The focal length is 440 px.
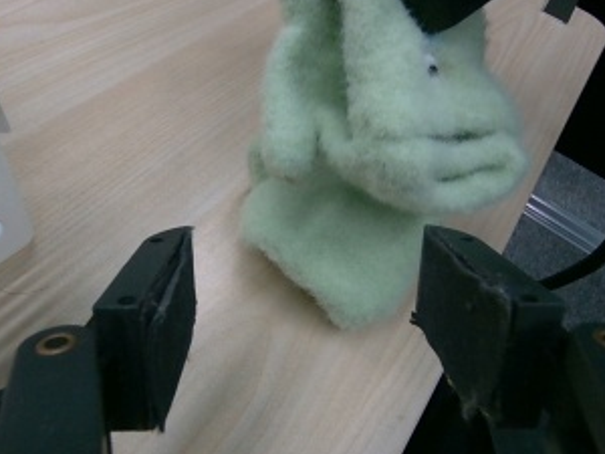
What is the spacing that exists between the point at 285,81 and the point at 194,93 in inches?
3.73

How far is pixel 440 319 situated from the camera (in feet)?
0.30

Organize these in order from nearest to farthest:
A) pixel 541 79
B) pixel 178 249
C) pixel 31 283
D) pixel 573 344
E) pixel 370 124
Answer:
1. pixel 573 344
2. pixel 178 249
3. pixel 370 124
4. pixel 31 283
5. pixel 541 79

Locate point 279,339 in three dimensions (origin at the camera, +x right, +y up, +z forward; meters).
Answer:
(-0.009, -0.040, 0.156)

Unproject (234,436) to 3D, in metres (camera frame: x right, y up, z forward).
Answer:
(-0.021, -0.066, 0.136)

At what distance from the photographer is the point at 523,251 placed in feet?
3.26

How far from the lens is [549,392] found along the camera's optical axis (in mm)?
72

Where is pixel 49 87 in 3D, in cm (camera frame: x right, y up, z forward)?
(-11.6, 6.4, 19.2)

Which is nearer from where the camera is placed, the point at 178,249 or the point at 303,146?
the point at 178,249

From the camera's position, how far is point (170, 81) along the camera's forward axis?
213 millimetres

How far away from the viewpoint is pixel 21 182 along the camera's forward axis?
163 mm

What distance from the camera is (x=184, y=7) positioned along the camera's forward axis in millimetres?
248

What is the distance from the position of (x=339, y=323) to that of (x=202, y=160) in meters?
0.09

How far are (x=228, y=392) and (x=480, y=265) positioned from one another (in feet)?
0.31

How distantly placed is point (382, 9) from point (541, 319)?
0.301 feet

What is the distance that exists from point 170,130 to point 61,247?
72 mm

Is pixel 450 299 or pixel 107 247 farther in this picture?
pixel 107 247

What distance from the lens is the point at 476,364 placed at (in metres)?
0.08

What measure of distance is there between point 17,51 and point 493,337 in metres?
0.23

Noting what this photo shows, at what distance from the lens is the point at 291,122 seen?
13.0 cm

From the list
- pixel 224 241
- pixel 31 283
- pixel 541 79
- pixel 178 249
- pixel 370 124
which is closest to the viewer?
pixel 178 249

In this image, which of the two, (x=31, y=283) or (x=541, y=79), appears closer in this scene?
(x=31, y=283)

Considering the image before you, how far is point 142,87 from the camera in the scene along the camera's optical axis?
0.21 meters
